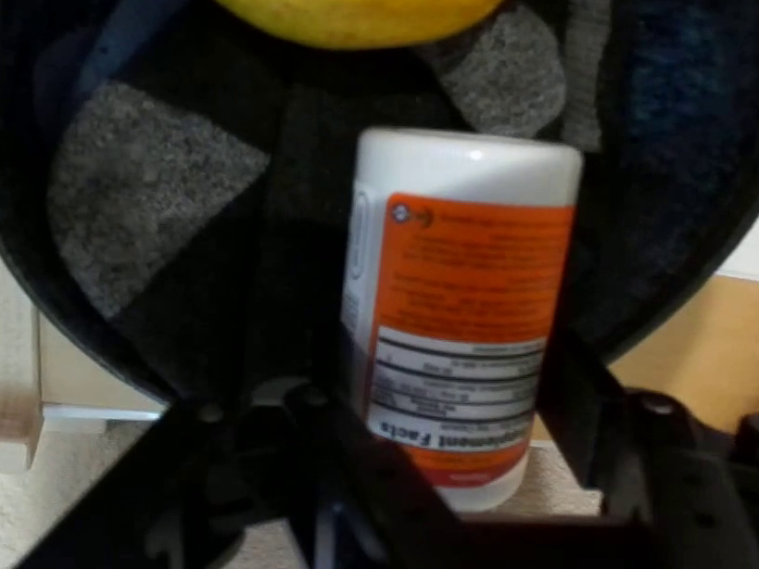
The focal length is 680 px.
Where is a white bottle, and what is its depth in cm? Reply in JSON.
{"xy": [461, 195], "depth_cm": 13.7}
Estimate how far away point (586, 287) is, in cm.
19.8
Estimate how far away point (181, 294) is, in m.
0.19
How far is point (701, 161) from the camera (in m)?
0.17
